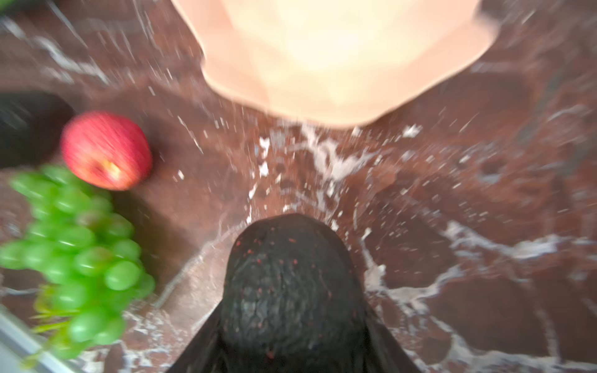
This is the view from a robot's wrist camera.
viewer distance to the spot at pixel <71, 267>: 141 mm
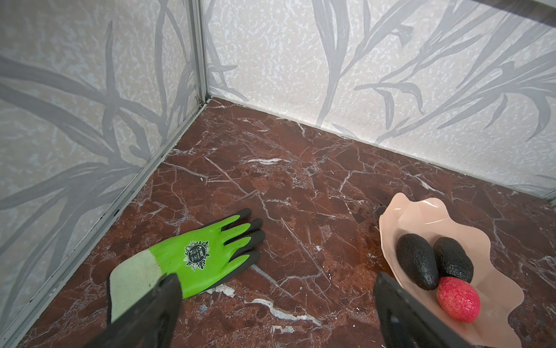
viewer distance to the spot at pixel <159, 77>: 455 mm
